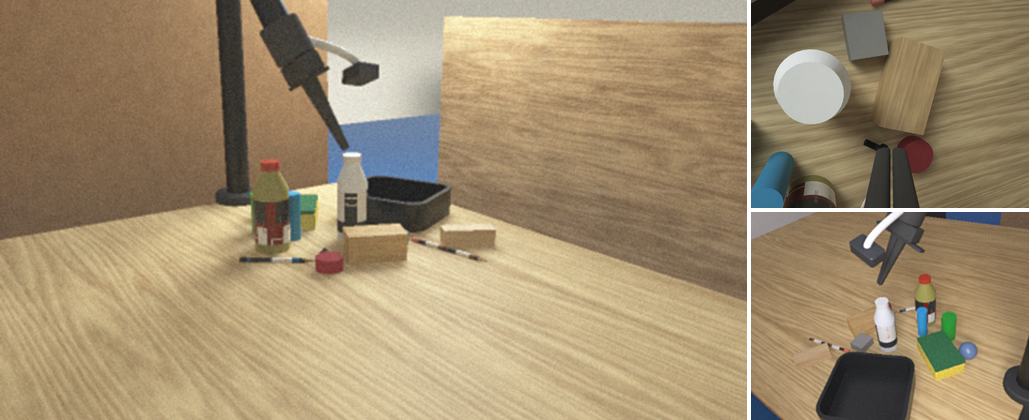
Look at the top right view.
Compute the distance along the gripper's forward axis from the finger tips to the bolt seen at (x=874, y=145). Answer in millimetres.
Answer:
The bolt seen at (x=874, y=145): 119 millimetres.
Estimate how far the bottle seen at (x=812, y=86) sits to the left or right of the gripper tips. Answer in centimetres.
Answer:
Maybe 3.8 centimetres to the left.
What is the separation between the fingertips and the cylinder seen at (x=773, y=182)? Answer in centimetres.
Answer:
About 12.5 centimetres straight-line.
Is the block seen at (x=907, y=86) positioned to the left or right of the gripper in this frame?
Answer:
I'm going with right.
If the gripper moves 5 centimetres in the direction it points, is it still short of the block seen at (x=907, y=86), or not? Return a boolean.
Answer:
true
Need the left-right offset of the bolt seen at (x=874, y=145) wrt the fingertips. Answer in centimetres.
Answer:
Close to 1.9 centimetres to the left.
